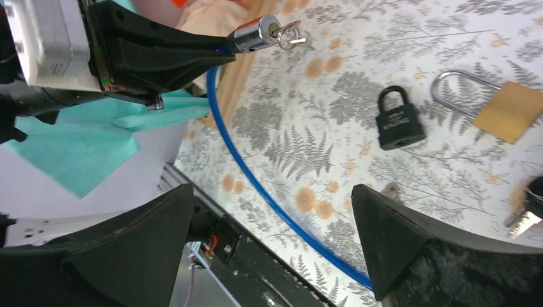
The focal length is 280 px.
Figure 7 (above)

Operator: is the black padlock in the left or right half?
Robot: right
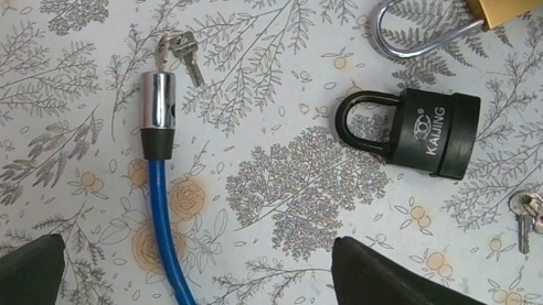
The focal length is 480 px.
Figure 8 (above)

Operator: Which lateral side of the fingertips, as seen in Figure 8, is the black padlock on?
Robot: right
